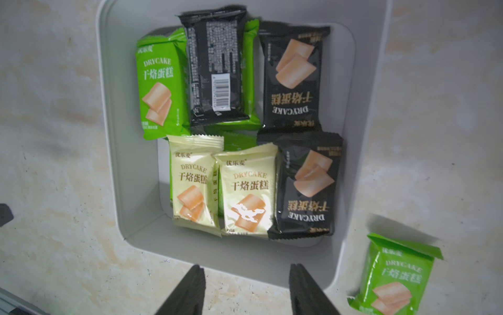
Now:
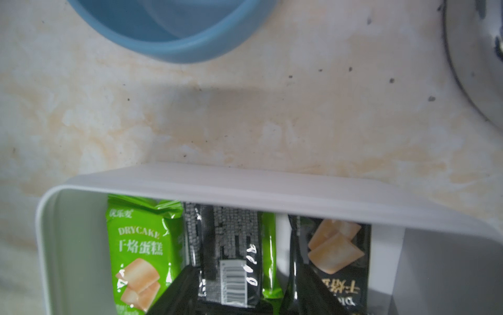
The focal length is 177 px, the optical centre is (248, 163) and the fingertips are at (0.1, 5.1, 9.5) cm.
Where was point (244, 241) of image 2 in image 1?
[228, 57]
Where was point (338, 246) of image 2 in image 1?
[297, 65]
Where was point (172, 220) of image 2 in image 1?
[180, 49]
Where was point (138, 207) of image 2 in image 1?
[156, 43]
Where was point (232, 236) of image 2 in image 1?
[220, 54]
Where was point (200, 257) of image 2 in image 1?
[197, 73]
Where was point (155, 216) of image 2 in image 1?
[167, 46]
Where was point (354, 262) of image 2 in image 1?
[309, 76]
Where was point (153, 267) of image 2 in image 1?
[166, 87]
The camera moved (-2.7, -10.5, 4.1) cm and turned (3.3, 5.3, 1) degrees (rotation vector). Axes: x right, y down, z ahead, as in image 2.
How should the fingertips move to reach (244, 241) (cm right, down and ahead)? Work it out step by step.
In image 1: (228, 57)
Lens distortion: small, but non-square pixels can throw off triangulation
Estimated depth ≈ 9.6 cm
Right of the camera ≈ -0.2 cm
Down from the camera ≈ 3.9 cm
Offset = (right, down, depth) − fingertips = (-0.2, 3.9, 9.6) − (0.1, 5.1, 9.5) = (-0.3, -1.2, 0.1) cm
Would closing now pinch that exact spot? maybe
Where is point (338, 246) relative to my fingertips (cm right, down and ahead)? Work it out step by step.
In image 1: (297, 65)
Lens distortion: small, but non-square pixels can throw off triangulation
Estimated depth ≈ 9.9 cm
Right of the camera ≈ 5.1 cm
Down from the camera ≈ 4.3 cm
Offset = (right, down, depth) − fingertips = (5.1, 4.3, 9.9) − (0.1, 5.1, 9.5) = (5.0, -0.8, 0.4) cm
Would closing now pinch that exact spot? no
